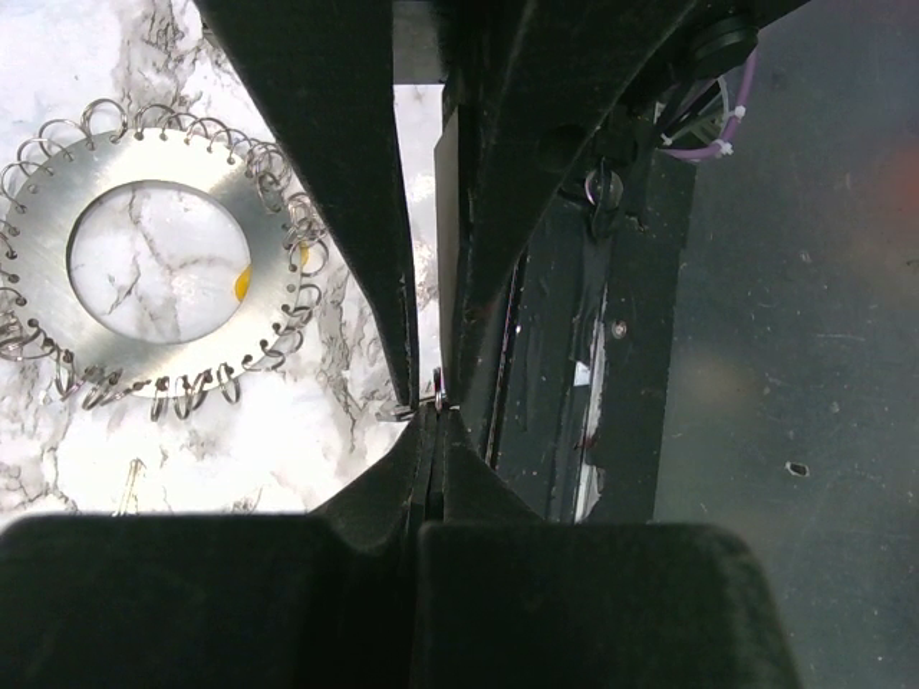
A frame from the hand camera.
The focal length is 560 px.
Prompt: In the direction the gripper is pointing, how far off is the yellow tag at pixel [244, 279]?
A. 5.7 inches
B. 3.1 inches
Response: A.

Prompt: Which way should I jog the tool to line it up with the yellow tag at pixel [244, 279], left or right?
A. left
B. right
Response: A.

